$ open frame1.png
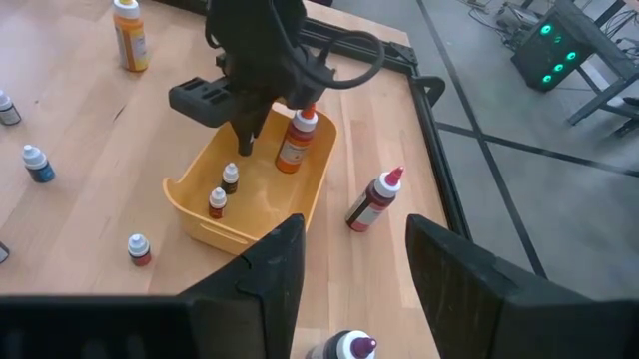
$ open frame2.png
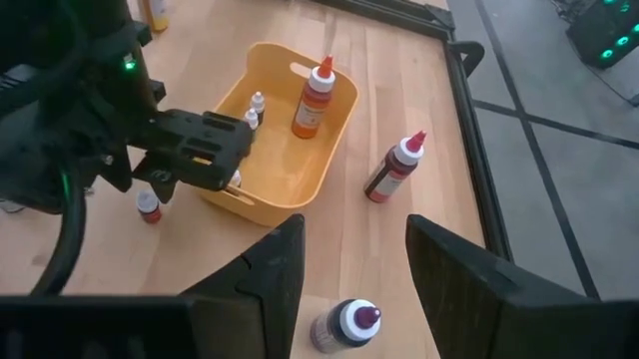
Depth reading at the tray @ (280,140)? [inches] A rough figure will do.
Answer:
16
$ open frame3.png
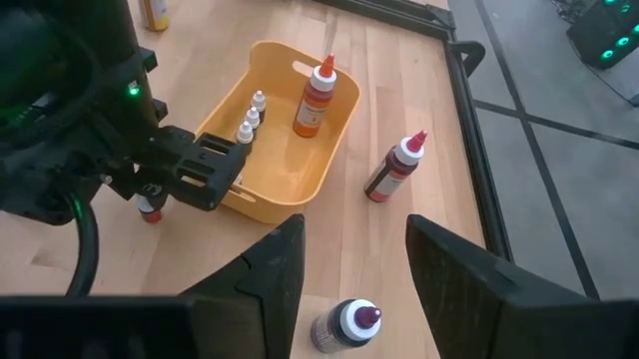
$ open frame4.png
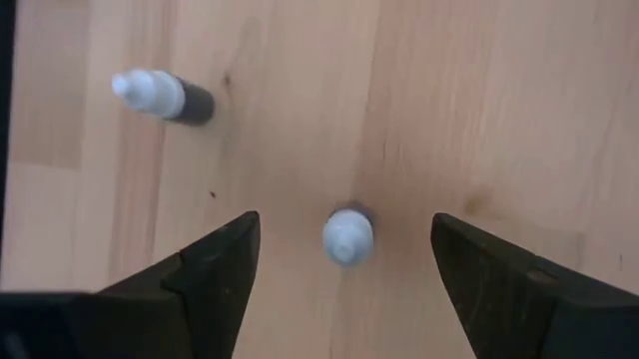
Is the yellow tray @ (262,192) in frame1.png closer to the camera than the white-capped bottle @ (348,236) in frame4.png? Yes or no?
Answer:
No.
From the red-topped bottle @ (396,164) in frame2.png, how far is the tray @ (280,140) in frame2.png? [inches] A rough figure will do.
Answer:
6
